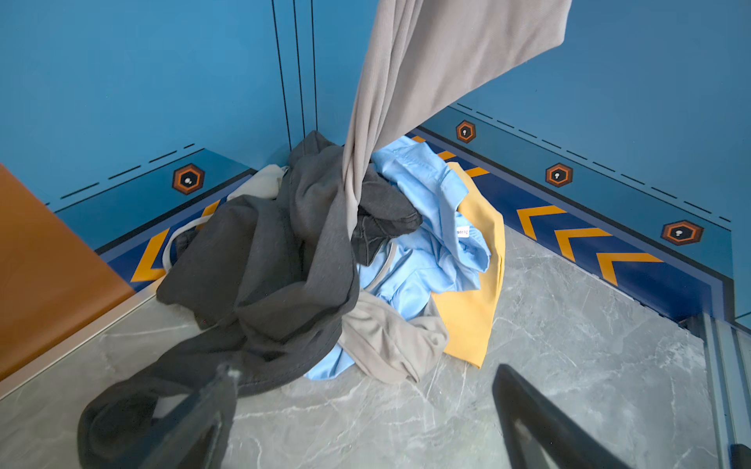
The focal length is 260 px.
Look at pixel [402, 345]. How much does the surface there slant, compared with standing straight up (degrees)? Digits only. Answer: 70
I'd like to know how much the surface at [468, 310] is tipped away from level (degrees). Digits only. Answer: 8
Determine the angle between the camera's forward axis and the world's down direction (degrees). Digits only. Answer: 41
